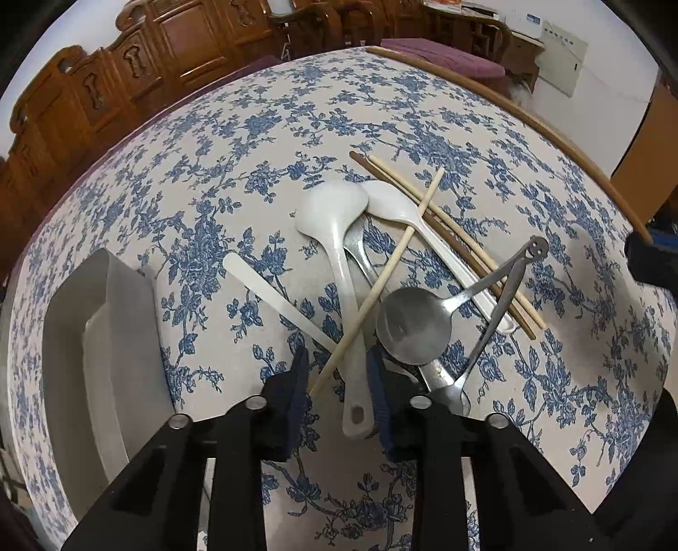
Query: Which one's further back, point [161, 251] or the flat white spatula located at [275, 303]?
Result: point [161, 251]
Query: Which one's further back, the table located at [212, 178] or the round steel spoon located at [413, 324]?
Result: table
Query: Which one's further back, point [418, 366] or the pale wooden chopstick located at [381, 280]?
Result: pale wooden chopstick located at [381, 280]
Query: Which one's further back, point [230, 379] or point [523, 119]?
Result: point [523, 119]
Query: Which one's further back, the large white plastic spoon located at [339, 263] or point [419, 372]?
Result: large white plastic spoon located at [339, 263]
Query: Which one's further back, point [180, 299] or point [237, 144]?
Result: point [237, 144]
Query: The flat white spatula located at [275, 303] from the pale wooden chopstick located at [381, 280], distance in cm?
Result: 6.7
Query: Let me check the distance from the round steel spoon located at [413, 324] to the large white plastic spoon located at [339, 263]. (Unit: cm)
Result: 5.8
